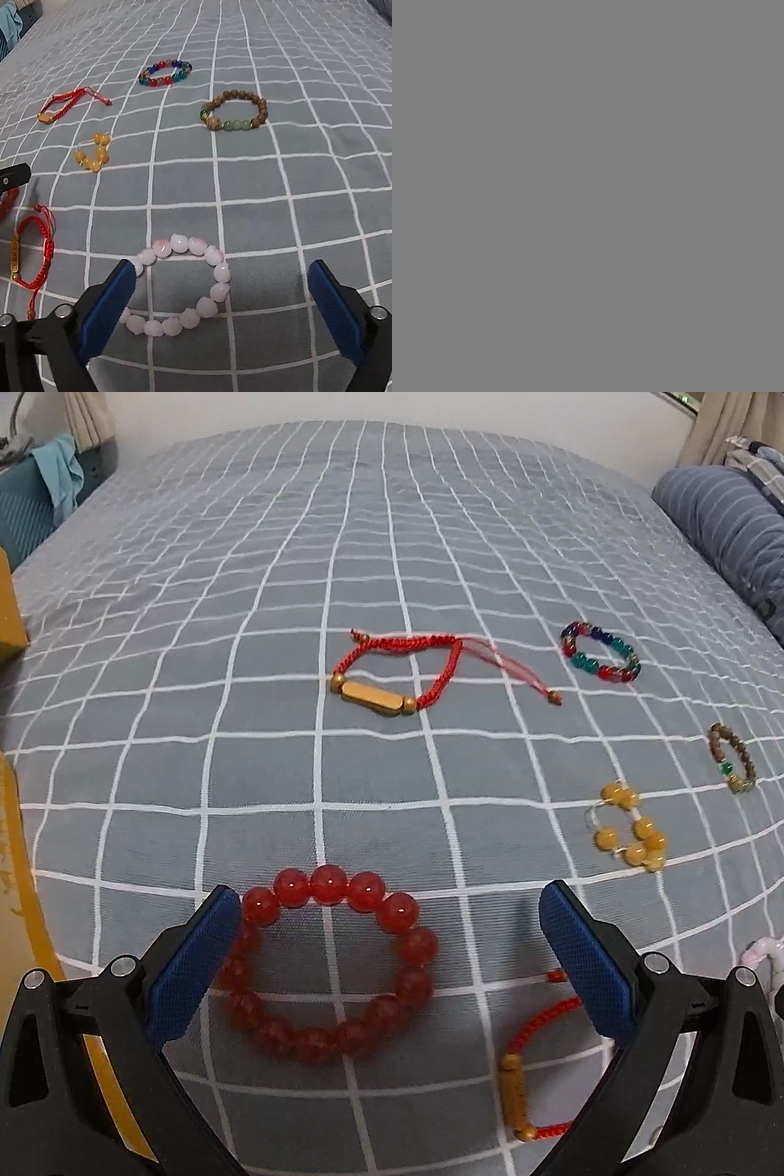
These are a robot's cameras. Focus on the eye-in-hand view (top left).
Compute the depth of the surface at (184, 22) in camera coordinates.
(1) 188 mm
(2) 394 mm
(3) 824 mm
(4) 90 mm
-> 2
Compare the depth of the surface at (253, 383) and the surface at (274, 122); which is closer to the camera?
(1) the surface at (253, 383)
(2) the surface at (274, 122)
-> 1
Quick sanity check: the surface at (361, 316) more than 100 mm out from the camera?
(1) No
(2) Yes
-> 1
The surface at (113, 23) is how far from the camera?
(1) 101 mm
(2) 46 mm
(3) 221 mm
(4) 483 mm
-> 4
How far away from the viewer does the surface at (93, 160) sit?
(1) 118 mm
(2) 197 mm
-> 2
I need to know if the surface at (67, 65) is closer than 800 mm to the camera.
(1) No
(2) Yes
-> 2
